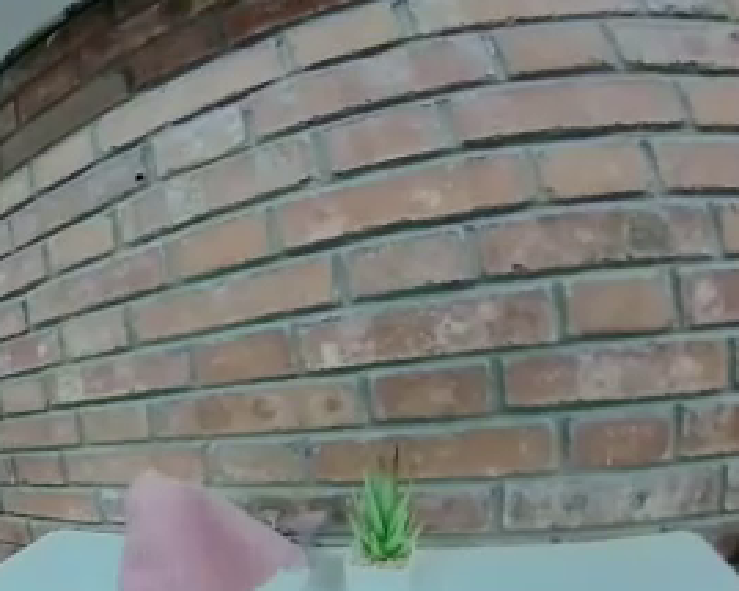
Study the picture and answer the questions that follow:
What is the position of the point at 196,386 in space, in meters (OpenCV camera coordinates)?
(-0.180, 0.093, 0.414)

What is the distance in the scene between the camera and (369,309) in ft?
1.339

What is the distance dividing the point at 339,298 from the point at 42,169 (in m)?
0.420

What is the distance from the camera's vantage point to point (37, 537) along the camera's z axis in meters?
0.419

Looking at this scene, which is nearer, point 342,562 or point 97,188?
point 342,562

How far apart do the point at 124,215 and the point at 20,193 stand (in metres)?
0.192

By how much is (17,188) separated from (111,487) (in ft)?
1.459

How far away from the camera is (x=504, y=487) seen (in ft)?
1.289

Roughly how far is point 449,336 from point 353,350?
0.287 ft

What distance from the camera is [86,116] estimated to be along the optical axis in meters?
0.435

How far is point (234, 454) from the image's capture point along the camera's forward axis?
40.8 centimetres

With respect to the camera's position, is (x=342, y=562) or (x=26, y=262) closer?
(x=342, y=562)

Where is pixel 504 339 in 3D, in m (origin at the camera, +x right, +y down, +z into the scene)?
(0.120, 0.035, 0.401)

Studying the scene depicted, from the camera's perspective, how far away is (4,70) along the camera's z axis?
17.57 inches

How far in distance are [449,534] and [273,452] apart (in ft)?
0.648

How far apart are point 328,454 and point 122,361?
0.860ft

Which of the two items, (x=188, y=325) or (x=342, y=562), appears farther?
(x=188, y=325)

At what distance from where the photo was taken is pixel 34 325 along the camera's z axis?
43.2 centimetres

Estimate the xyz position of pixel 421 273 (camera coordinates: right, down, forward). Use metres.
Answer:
(0.046, -0.020, 0.407)

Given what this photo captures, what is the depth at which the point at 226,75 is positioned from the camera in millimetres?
426

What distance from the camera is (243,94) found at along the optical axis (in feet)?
1.389
